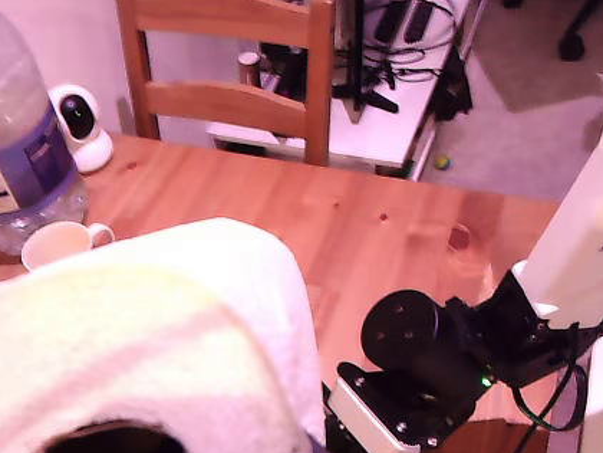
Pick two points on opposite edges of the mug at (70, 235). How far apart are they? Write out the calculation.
Actual size ~ 10.2 cm
Edge pixels: (22, 253), (104, 224)
Size in pixels = sqrt((104 - 22)**2 + (253 - 224)**2) = 87 px
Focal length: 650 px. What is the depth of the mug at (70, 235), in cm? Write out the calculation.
Distance from the camera = focal length * actual size / size in pixels = 650 * 10.2 / 87 = 76.2 cm
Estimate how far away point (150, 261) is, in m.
0.105
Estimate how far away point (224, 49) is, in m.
1.379
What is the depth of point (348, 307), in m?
0.718
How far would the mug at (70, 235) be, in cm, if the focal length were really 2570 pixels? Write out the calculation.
Distance from the camera = focal length * actual size / size in pixels = 2570 * 10.2 / 87 = 301.3 cm
